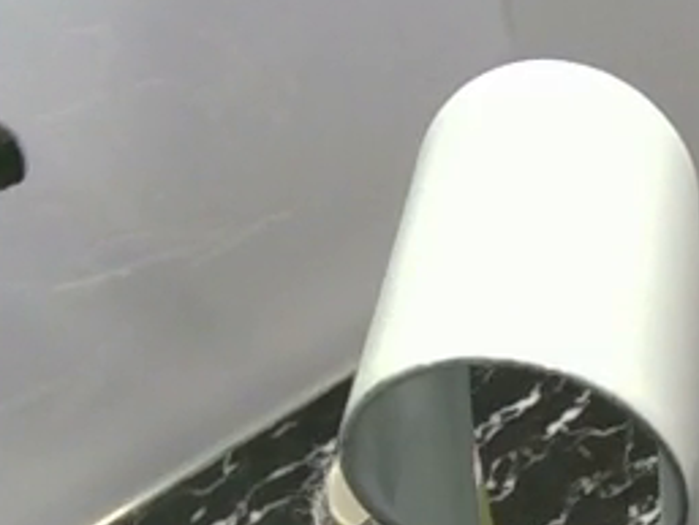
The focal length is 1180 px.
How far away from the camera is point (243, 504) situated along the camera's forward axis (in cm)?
80.2

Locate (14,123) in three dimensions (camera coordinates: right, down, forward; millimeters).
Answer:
(-182, -76, 741)

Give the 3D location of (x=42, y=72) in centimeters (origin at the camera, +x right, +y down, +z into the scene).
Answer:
(-16.6, -10.6, 73.8)

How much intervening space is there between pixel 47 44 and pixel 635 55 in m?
0.36

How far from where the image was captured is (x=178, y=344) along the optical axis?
859 millimetres

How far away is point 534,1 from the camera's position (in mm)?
865

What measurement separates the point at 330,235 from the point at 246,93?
0.13 meters

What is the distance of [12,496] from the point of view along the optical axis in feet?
2.75

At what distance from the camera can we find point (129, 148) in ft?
2.57

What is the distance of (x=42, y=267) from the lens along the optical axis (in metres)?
0.79

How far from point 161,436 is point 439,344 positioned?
81.9 centimetres

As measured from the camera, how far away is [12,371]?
31.57 inches

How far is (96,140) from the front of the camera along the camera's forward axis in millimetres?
770

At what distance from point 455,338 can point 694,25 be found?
0.71m

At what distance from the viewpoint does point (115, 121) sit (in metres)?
0.77

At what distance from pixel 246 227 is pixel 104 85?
14.2cm

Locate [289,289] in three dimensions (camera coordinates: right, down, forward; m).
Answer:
(-0.039, 0.021, 0.892)

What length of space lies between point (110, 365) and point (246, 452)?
0.345 feet
